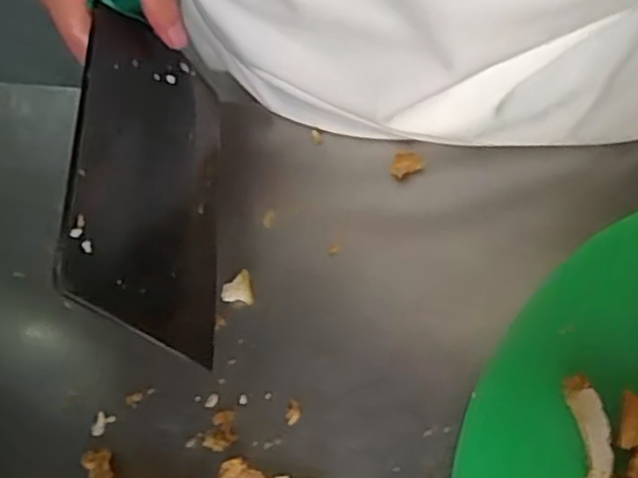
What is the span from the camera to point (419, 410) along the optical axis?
424mm

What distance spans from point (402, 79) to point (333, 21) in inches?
1.55

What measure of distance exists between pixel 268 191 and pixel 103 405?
6.68 inches

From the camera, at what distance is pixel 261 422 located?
0.43m

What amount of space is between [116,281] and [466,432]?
20.0cm

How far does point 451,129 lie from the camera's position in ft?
1.22

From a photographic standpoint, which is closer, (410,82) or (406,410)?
(410,82)

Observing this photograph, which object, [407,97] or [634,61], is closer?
[407,97]

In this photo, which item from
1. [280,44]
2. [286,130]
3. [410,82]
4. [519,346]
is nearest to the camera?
[410,82]

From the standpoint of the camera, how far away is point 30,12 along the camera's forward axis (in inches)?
84.55

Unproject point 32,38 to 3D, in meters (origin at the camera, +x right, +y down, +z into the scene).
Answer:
(-0.754, -0.541, 2.126)

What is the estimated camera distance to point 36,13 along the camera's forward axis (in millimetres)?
2175

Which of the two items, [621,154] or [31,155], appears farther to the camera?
[31,155]

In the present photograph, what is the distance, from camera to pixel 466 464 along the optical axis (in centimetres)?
37.3

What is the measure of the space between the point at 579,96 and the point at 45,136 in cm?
36.9

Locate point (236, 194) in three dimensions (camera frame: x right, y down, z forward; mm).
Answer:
(-50, -28, 484)

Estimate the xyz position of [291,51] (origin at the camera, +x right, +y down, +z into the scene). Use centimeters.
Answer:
(-1.0, -8.8, 34.6)

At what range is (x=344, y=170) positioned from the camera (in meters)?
0.50

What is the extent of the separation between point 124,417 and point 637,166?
0.38 meters

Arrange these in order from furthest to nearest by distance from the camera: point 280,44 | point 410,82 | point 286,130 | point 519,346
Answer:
point 286,130, point 519,346, point 280,44, point 410,82

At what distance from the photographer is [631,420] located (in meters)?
0.35

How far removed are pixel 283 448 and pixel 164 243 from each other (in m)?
0.15

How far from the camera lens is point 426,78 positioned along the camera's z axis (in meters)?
0.30
